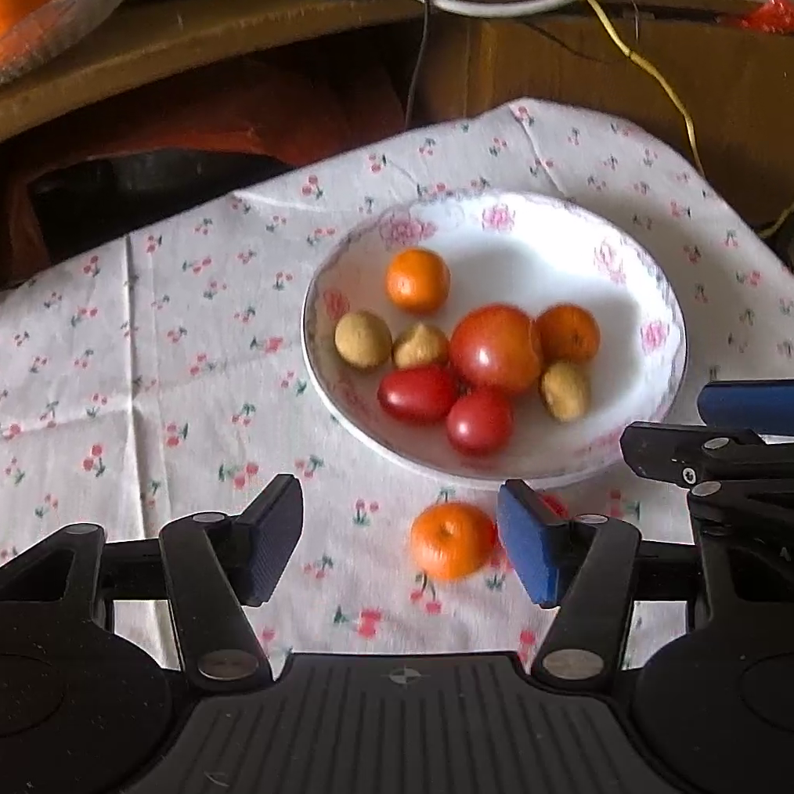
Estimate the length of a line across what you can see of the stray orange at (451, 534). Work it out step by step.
Actual size ≈ 3.1 cm
Edges: (445, 501), (461, 580)
Size in pixels = √((461 − 445)² + (580 − 501)²) = 81 px
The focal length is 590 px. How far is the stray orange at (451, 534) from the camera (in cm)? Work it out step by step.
Distance = focal length × actual size ÷ size in pixels = 590 × 3.1 ÷ 81 = 22.6 cm
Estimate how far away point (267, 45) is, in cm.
30.3
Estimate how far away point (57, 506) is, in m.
0.241
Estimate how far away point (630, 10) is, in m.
0.378
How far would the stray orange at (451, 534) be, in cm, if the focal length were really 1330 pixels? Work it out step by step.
Distance = focal length × actual size ÷ size in pixels = 1330 × 3.1 ÷ 81 = 50.9 cm
